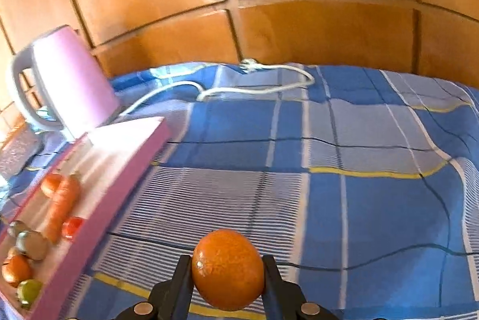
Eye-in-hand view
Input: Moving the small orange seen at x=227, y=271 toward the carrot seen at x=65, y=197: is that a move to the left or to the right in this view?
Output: left
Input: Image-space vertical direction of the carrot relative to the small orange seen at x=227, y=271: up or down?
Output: up
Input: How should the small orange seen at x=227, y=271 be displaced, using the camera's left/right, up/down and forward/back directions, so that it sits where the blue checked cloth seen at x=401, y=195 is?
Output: right 0.162 m / up 0.031 m / forward 0.087 m
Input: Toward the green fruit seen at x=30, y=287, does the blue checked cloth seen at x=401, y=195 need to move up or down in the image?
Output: down
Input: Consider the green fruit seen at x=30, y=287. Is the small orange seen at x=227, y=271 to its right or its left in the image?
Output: right
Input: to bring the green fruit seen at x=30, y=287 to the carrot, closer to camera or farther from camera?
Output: farther
